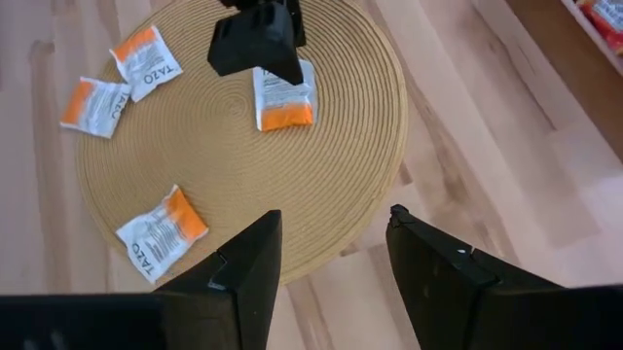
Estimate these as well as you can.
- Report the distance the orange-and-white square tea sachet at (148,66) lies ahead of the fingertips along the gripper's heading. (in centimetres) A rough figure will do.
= 29
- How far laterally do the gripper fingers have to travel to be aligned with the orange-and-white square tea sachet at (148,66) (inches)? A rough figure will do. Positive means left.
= +8
